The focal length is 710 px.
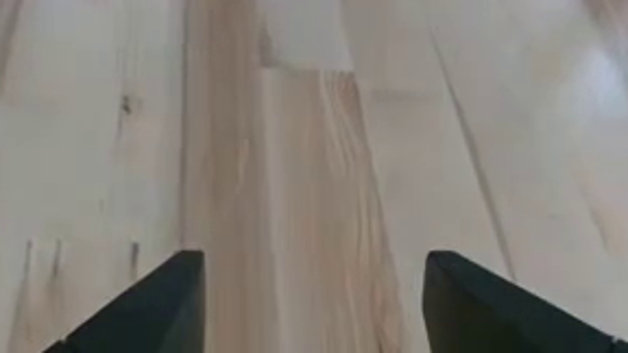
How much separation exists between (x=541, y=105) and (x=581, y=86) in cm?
3.0

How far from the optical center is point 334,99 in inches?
12.72

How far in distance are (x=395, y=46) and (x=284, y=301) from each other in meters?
0.158

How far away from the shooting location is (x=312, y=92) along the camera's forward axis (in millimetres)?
323

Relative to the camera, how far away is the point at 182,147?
289 millimetres

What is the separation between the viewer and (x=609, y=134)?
0.338 metres

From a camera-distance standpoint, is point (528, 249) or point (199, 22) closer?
point (528, 249)

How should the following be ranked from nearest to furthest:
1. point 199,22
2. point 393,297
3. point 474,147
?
point 393,297, point 474,147, point 199,22

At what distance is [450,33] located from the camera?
0.369m

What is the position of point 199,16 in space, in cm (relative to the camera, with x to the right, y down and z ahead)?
(-5.7, -7.9, 34.5)

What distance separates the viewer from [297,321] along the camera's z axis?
0.809ft

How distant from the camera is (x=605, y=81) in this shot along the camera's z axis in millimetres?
364

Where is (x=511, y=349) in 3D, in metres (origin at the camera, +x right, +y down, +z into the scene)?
(0.022, 0.019, 0.080)

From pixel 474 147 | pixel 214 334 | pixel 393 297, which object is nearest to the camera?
pixel 214 334

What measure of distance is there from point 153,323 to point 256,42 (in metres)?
0.274

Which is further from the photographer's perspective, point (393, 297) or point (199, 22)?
point (199, 22)

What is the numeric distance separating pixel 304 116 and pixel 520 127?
100mm

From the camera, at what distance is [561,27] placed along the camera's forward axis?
15.28 inches

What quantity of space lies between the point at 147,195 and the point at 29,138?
2.20 inches

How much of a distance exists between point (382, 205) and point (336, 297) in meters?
0.048

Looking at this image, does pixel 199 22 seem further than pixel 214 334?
Yes

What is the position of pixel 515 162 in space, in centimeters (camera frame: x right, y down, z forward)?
(8.7, -0.6, 31.6)

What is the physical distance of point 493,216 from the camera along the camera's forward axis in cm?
29.3
